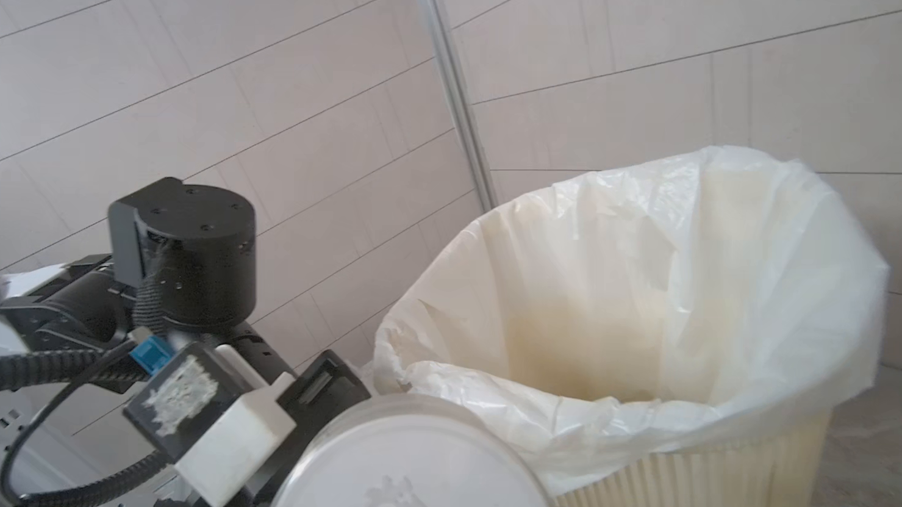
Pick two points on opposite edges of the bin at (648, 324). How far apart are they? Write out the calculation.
Actual span ≈ 27.0 cm
Edge pixels: (500, 207), (818, 457)
Span in pixels = sqrt((818 - 500)^2 + (457 - 207)^2) = 405 px
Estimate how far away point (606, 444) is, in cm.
16.5
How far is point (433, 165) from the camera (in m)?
0.864
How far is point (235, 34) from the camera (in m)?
0.671
